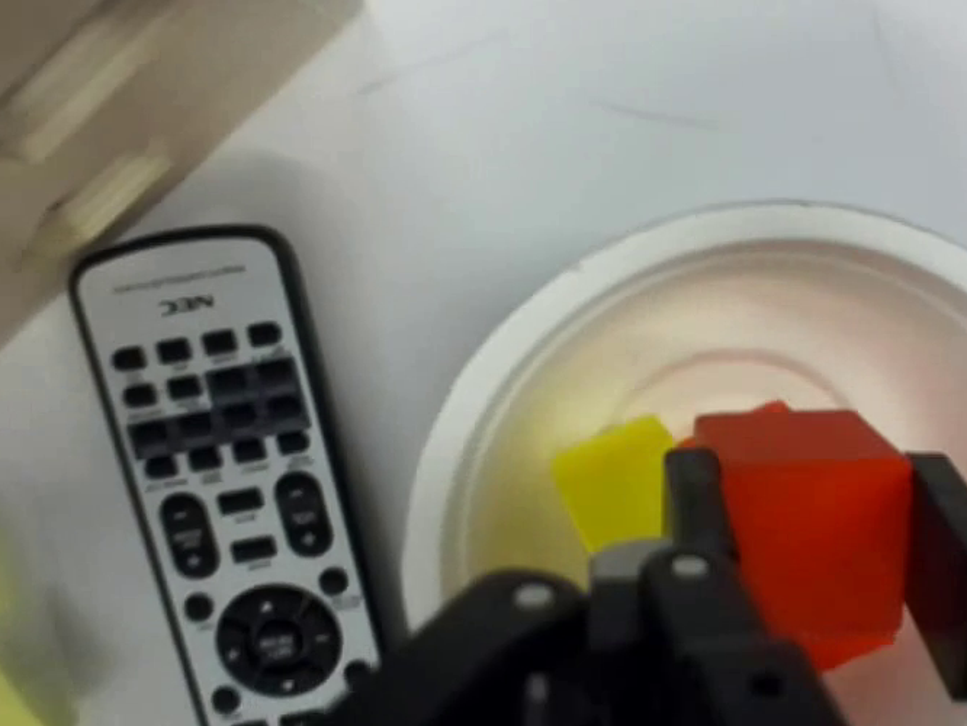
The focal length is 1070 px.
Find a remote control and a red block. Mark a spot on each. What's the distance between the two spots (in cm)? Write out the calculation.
Remote control: pixel (192, 315), depth ≈ 24.4 cm
Red block: pixel (818, 475), depth ≈ 15.5 cm
Difference across the image ≈ 13.0 cm
Depth difference = 24.4 - 15.5 = 8.9 cm
Distance = √(difference across the image² + depth difference²) = √(13.0² + 8.9²) = 15.8 cm
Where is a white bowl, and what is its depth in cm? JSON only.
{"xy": [806, 304], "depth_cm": 25.6}
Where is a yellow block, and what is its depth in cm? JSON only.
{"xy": [606, 471], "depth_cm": 24.5}
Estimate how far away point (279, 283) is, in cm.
24.4
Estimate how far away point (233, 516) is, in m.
0.254
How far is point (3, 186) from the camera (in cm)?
16.9
